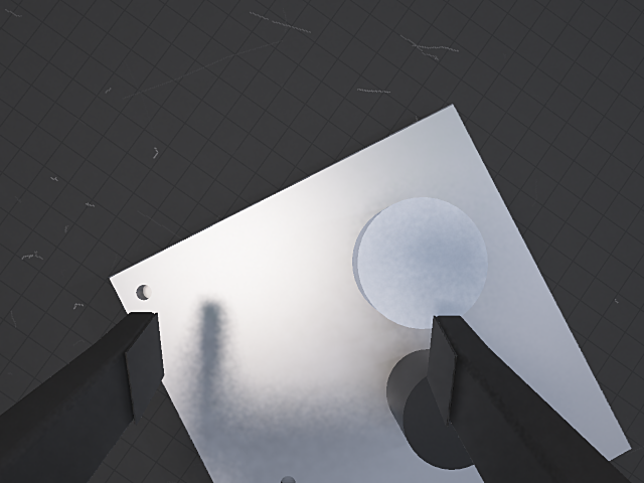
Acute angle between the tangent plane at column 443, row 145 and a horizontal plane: 0 deg
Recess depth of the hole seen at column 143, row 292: 0.8 centimeters
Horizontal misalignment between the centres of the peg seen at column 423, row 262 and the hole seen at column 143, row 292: 11.3 centimeters
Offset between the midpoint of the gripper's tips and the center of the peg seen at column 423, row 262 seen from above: 5.4 centimeters
